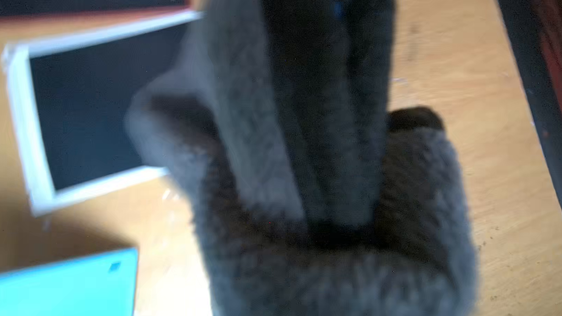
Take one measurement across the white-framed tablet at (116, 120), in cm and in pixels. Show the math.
Real span ≈ 15.8 cm
Edge pixels: (99, 29), (128, 185)
Apparent span = √((128 − 99)² + (185 − 29)²) = 159 px
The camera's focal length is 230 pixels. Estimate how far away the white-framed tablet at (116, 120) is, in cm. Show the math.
Depth = focal length × real span ÷ apparent span = 230 × 15.8 ÷ 159 = 22.9 cm
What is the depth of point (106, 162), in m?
0.239
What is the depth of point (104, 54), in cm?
24.7
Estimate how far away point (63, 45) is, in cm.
24.5
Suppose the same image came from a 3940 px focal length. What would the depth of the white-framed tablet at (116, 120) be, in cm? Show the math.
Depth = focal length × real span ÷ apparent span = 3940 × 15.8 ÷ 159 = 391.5 cm
